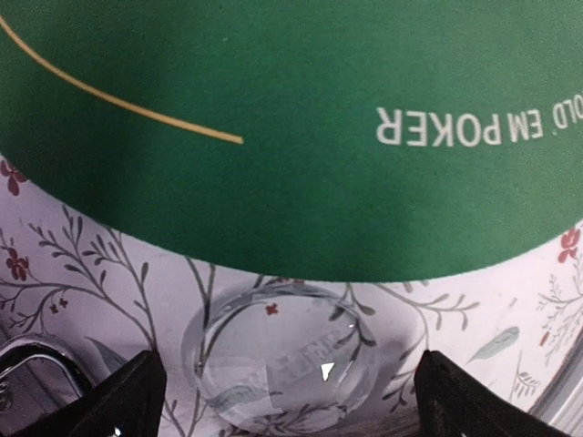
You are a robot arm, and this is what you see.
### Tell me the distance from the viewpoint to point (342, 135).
around 8.4 cm

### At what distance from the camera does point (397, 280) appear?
around 9.3 cm

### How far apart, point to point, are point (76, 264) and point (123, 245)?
around 2.1 cm

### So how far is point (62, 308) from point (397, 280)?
around 11.8 cm

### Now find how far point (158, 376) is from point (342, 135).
around 9.8 cm

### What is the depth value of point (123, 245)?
around 8.7 cm

